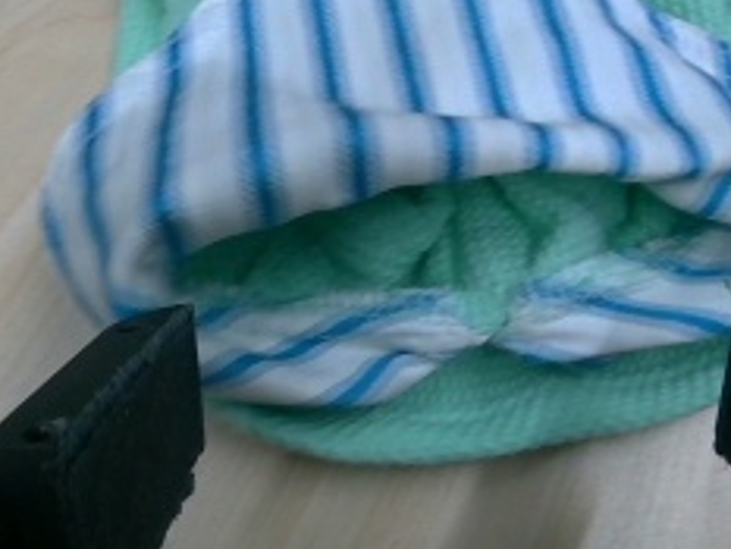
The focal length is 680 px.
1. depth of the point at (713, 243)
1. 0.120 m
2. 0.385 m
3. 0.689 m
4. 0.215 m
1.
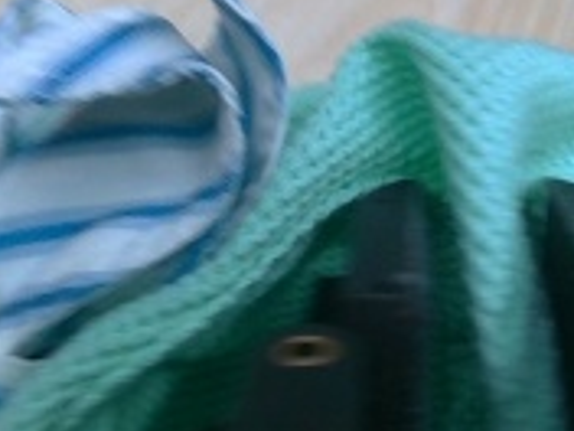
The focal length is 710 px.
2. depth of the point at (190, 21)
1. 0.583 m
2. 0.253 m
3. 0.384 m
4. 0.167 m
4.
